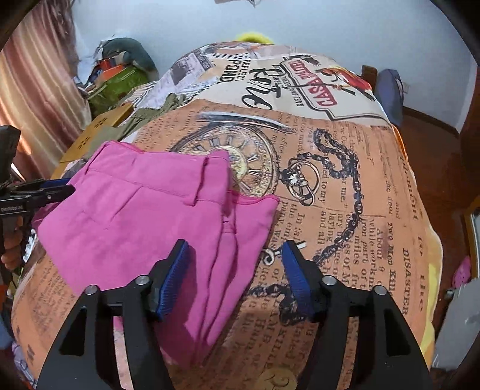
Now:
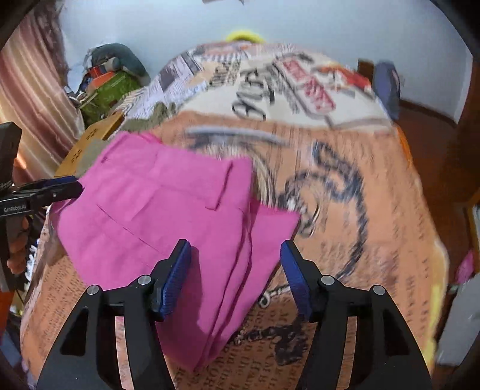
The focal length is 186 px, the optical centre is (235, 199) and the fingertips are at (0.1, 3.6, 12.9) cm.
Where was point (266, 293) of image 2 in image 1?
[270, 252]
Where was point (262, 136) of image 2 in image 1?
[269, 122]
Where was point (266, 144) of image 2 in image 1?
[272, 129]
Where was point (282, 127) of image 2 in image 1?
[287, 115]
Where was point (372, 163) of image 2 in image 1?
[368, 148]
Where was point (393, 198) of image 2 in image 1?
[387, 178]
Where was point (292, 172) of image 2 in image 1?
[295, 152]
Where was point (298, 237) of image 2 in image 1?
[299, 205]
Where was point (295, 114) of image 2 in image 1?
[299, 106]
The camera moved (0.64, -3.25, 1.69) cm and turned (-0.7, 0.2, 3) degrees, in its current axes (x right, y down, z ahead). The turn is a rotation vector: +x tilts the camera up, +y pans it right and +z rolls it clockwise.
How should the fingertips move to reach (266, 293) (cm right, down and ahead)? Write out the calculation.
Match in image 1: (270, 252)
Lens distortion: too large to triangulate
Depth ≈ 12.8 cm
Right of the camera ≈ 2.4 cm
Down from the camera ≈ 7.3 cm
Offset = (right, down, depth) - fingertips = (2.4, 7.3, 12.8) - (0.1, 3.6, 12.9) = (2.3, 3.7, -0.1) cm
Between the fingers? no
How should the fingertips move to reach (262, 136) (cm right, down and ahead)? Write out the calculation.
Match in image 1: (269, 122)
Lens distortion: too large to triangulate
Depth ≈ 20.8 cm
Right of the camera ≈ 3.3 cm
Down from the camera ≈ -7.4 cm
Offset = (right, down, depth) - fingertips = (3.3, -7.4, 20.8) - (0.1, 3.6, 12.9) = (3.2, -11.0, 7.9) cm
Between the fingers? no
